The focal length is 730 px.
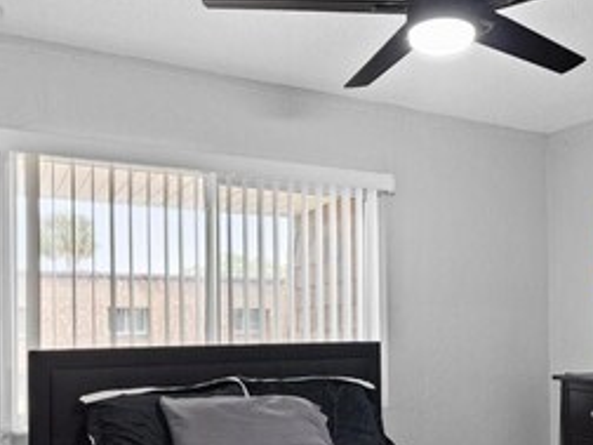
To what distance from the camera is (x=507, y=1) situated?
6.79 ft

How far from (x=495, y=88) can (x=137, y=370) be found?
7.58 ft

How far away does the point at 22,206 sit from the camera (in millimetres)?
3287

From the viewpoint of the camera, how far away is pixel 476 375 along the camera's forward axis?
4.26 m

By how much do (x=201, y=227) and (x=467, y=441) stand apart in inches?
79.0

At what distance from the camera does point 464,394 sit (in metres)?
4.20

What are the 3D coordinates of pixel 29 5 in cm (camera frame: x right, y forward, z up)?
(-102, 306, 81)

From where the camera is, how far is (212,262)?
364cm

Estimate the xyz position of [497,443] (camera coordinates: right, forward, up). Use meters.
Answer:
(1.23, 4.25, -1.35)

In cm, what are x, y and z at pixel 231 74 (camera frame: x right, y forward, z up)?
(-30, 377, 71)

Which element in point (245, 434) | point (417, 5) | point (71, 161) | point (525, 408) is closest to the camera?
point (417, 5)

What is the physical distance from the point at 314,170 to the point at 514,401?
6.28ft

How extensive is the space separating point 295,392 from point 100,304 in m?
0.97

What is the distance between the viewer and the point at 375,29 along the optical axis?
3210 mm

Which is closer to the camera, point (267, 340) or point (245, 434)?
point (245, 434)

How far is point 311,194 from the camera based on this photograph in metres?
3.97

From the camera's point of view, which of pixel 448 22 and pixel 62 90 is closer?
pixel 448 22

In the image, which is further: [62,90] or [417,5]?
[62,90]

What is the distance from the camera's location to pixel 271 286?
12.4 feet

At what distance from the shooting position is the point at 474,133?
14.7 ft

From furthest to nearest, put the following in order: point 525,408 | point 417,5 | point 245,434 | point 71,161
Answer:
point 525,408 → point 71,161 → point 245,434 → point 417,5

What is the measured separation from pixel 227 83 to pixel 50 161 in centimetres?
95

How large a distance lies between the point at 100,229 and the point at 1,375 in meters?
0.76
